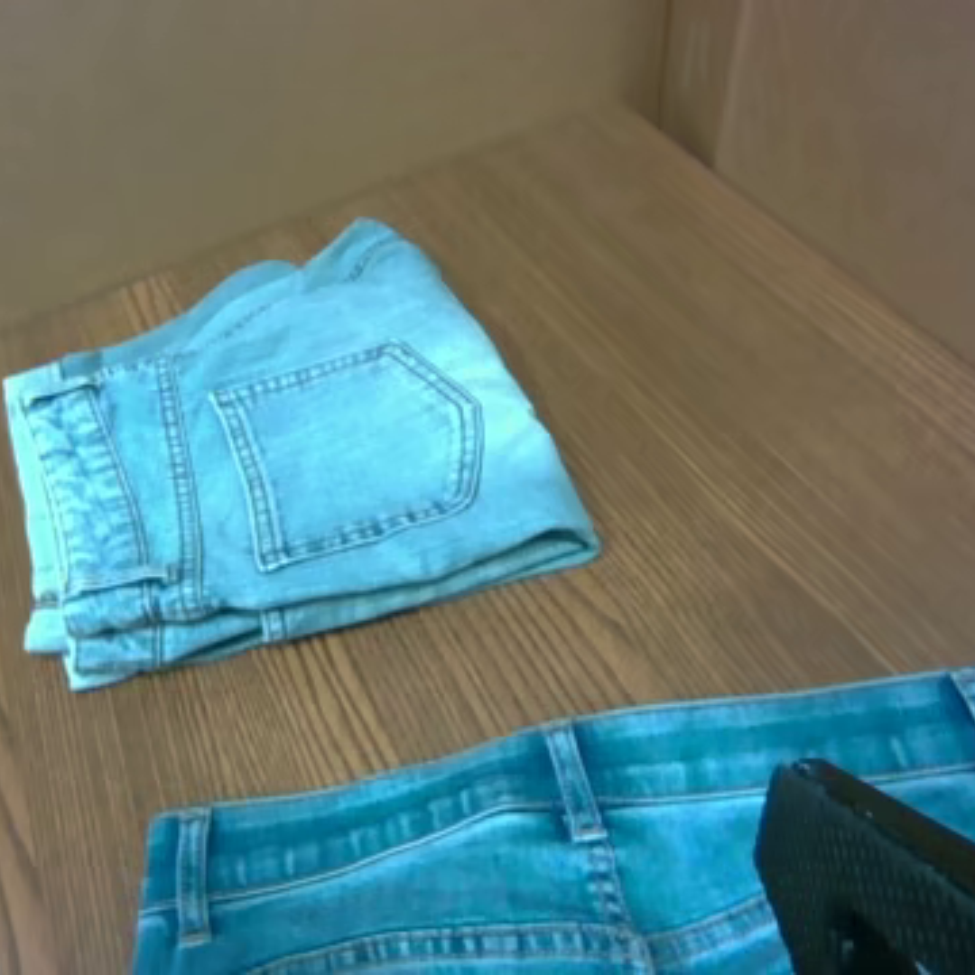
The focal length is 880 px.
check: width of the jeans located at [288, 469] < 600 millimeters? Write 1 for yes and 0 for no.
1

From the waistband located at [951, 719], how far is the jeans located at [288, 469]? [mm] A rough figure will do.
314

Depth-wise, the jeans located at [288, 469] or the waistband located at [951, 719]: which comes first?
waistband

